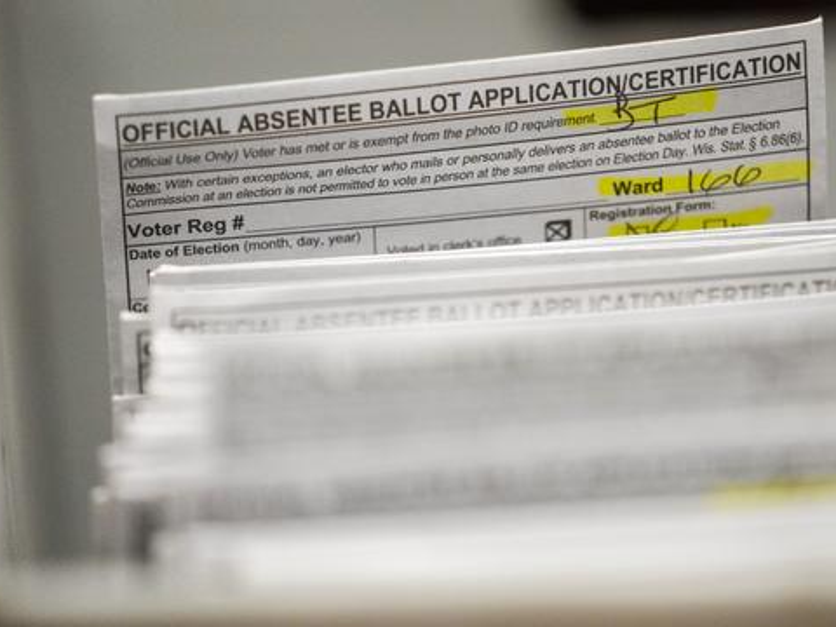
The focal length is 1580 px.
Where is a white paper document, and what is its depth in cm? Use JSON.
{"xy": [465, 157], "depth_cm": 34.5}
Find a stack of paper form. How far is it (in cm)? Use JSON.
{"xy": [533, 343], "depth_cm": 26.7}
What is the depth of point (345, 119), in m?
0.35
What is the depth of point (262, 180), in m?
0.35
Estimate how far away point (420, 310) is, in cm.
30.3
